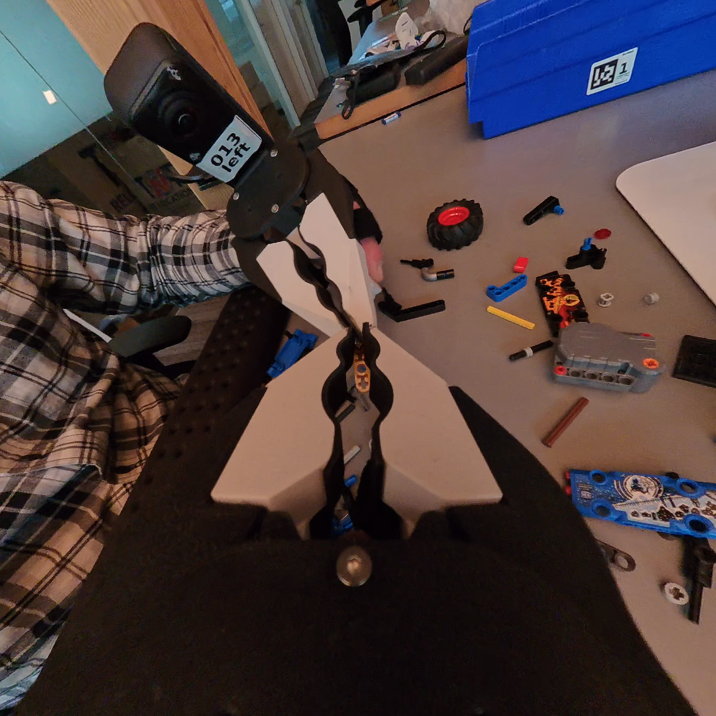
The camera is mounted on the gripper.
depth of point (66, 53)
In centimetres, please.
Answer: 158.0 centimetres
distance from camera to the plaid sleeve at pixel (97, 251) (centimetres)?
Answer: 35.2 centimetres
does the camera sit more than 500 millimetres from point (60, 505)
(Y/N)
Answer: N
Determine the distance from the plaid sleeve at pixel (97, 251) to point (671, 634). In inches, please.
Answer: 21.5 inches
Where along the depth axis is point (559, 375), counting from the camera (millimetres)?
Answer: 188 millimetres
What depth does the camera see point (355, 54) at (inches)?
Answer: 39.6 inches
